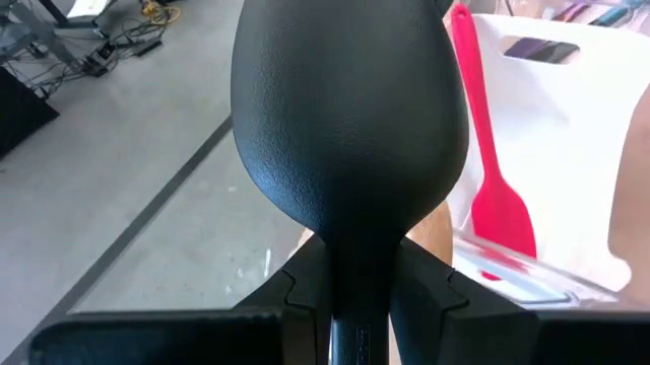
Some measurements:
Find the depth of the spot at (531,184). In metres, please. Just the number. 0.25
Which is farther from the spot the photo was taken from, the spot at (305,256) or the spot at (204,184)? spot at (204,184)
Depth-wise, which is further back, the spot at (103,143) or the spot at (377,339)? spot at (103,143)
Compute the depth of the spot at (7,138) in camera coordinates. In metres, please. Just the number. 1.82
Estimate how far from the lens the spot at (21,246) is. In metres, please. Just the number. 1.47
